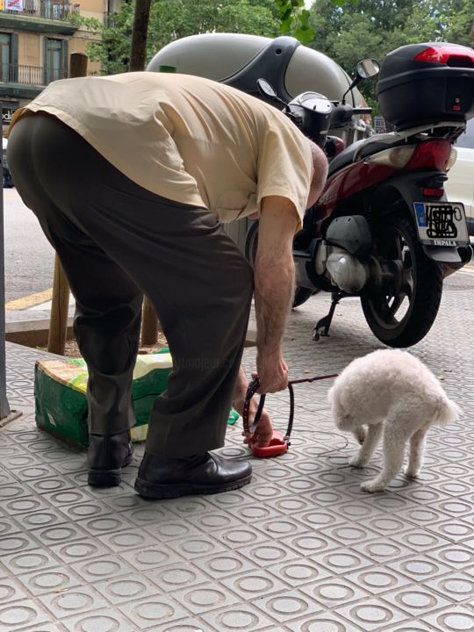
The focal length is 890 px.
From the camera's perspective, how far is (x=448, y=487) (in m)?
3.50

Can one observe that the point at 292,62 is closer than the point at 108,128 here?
No

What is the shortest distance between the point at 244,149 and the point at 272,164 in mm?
125

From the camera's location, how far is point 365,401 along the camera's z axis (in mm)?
3539

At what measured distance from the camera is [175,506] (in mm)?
3191

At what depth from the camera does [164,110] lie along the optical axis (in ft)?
9.73

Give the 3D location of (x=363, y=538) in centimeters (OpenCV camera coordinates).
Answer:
(43, 75, 300)

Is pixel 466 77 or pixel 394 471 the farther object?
pixel 466 77

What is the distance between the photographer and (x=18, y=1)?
46.5 meters

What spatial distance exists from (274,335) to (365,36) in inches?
1432

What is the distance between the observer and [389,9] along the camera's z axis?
40.7 metres

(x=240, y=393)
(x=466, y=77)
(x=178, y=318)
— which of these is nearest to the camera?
(x=178, y=318)

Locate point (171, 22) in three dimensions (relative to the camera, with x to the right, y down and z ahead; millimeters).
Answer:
(-2531, -11364, 34469)

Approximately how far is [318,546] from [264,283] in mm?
910

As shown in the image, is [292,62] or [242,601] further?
[292,62]

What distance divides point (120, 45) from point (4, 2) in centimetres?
1105

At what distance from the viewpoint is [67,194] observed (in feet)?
9.74

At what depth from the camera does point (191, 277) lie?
10.1 ft

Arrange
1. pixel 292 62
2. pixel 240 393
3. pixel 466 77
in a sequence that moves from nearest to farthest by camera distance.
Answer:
1. pixel 240 393
2. pixel 466 77
3. pixel 292 62

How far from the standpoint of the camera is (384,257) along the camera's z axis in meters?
5.92

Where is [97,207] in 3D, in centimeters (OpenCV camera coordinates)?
(-46, -36, 296)

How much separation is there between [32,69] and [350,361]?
44219mm

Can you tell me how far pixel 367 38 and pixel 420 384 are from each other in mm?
36150
